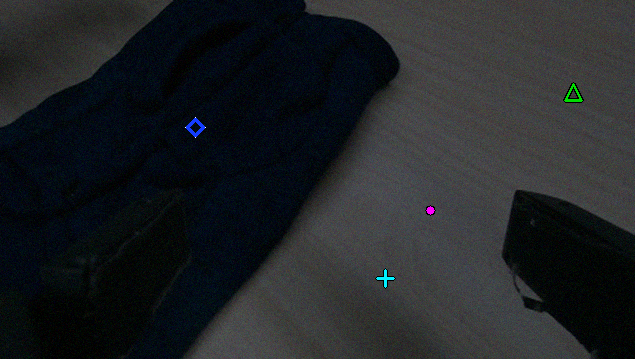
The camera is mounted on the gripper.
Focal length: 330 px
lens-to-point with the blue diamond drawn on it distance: 18.2 centimetres
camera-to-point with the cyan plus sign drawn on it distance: 15.5 centimetres
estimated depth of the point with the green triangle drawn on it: 18.9 centimetres
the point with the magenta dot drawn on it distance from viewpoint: 16.8 centimetres
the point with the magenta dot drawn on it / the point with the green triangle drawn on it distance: 11.5 centimetres
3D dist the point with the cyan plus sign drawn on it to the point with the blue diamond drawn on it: 12.9 centimetres
